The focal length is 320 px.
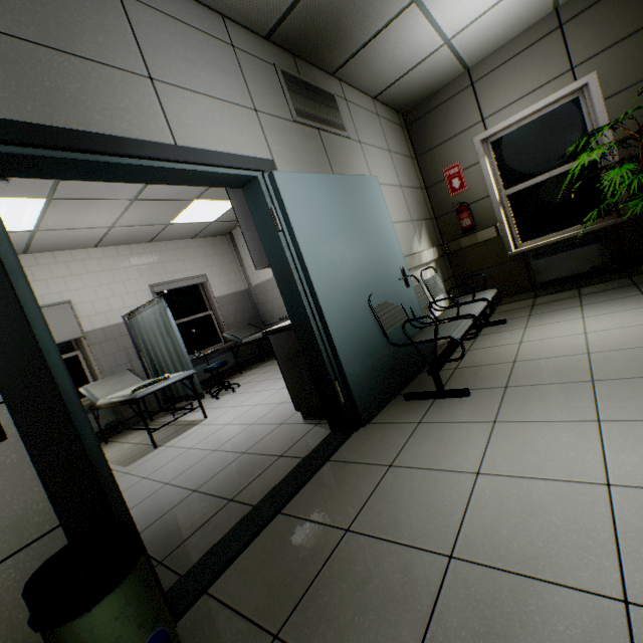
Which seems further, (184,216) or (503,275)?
(184,216)

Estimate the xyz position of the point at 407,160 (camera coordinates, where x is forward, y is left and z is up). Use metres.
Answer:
(4.79, -1.28, 2.40)

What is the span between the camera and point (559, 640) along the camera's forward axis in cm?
88

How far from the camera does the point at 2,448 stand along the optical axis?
1.11 metres

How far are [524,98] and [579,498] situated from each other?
4840 mm

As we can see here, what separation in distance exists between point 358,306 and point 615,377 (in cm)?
174

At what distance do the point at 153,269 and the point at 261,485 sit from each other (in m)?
5.83

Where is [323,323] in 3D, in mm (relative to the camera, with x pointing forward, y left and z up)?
(2430, -11, -11)

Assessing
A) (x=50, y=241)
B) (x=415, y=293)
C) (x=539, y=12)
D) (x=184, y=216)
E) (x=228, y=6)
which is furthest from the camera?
(x=184, y=216)

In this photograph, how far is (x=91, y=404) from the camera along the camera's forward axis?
5.41 meters

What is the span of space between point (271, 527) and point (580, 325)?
3208 millimetres

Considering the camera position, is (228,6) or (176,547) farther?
(228,6)

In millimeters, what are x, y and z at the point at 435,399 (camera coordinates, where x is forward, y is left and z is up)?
(2590, -919, -627)

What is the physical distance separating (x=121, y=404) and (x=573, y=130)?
6829 mm

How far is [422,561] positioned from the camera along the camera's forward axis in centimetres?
126

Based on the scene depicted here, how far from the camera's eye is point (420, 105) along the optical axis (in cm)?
485

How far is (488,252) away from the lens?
16.0 feet

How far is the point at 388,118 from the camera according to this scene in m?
4.57

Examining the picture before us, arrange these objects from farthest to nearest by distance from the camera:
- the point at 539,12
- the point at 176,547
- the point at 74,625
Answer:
the point at 539,12 → the point at 176,547 → the point at 74,625

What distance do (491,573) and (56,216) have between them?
576 centimetres

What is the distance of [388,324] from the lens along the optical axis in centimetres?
288

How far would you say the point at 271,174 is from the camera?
91.3 inches

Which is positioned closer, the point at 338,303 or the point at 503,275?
the point at 338,303
